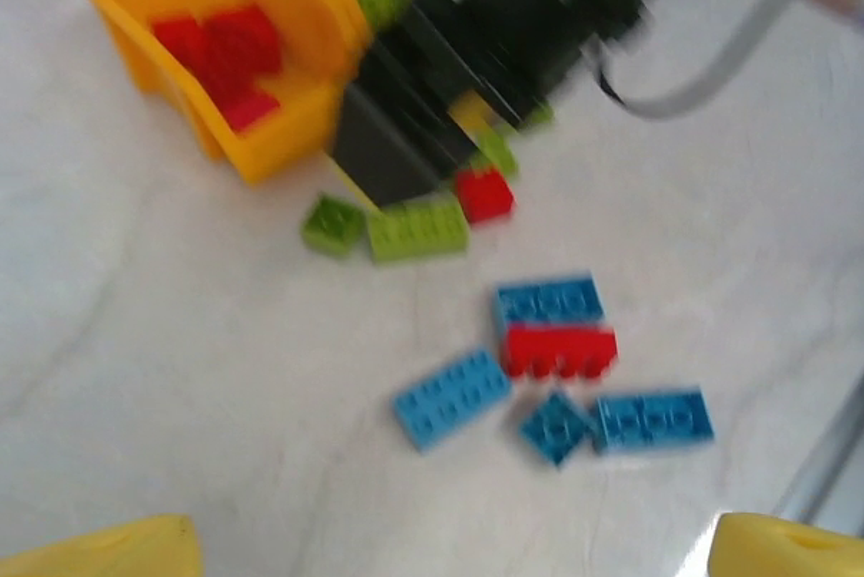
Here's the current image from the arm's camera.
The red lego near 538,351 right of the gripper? Yes
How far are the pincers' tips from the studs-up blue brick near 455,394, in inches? 8.8 in
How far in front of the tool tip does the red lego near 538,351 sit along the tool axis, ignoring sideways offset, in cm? 21.3 cm
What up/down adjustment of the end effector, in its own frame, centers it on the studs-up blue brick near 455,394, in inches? 3.9 in down
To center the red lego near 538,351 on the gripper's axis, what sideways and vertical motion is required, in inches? 2.0 in right / 3.1 in down
